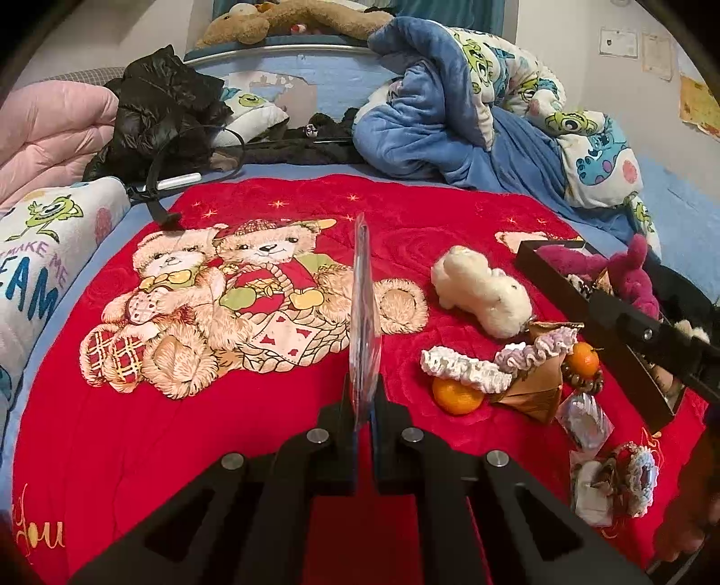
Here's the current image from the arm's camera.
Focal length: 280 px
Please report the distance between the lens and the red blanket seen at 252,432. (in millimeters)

148 mm

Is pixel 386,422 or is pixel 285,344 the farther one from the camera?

pixel 285,344

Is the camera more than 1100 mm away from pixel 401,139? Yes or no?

no

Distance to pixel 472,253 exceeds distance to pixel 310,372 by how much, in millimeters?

49 mm

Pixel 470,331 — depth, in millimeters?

245 mm

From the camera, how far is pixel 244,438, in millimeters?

145 mm

